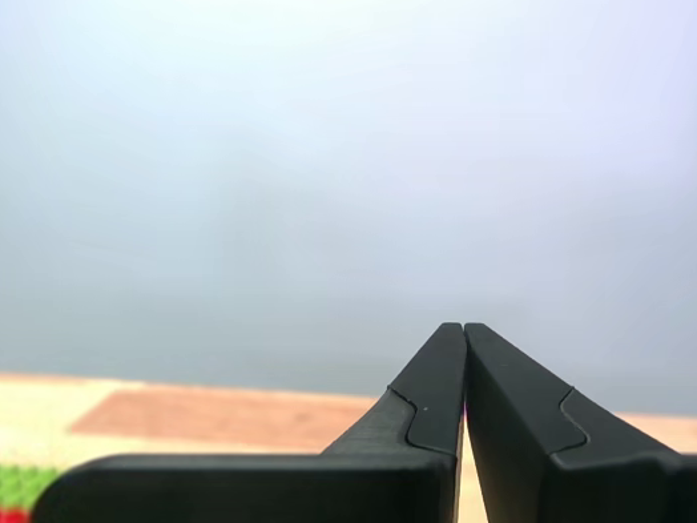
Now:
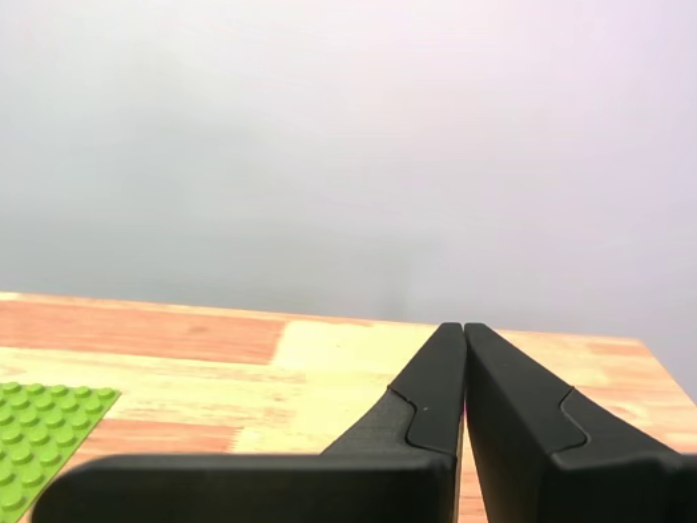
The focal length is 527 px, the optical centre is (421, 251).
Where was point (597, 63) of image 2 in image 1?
[674, 123]
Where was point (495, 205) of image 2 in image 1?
[577, 270]
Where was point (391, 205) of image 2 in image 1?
[472, 275]
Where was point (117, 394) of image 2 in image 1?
hidden
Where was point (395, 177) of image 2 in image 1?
[475, 247]
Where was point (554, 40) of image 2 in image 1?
[627, 105]
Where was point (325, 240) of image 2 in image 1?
[409, 311]
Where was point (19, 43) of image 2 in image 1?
[140, 148]
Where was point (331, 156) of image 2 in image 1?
[413, 230]
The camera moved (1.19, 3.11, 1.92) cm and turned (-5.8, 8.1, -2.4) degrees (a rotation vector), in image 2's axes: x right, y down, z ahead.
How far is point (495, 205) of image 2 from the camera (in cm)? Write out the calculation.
Match in image 1: (577, 270)
Lens distortion: small
Corrected for the turn = (577, 270) rotated by (5.8, -8.1, 2.4) degrees = (499, 222)
Shift in y = 222 - 205 = 17 px
Pixels from centre = 222 - 251 = -29 px
Depth = (focal length * move down - pixels from centre * move ahead) / shift = (527 * 3.11 - (-29) * 1.92) / 17 = (1638.97 - (-55.68)) / 17 = 1694.65 / 17 = 99.7 cm
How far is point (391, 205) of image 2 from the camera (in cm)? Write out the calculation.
Match in image 1: (472, 275)
Lens distortion: small
Corrected for the turn = (472, 275) rotated by (5.8, -8.1, 2.4) degrees = (397, 222)
Shift in y = 222 - 205 = 17 px
Pixels from centre = 222 - 251 = -29 px
Depth = (focal length * move down - pixels from centre * move ahead) / shift = (527 * 3.11 - (-29) * 1.92) / 17 = (1638.97 - (-55.68)) / 17 = 1694.65 / 17 = 99.7 cm
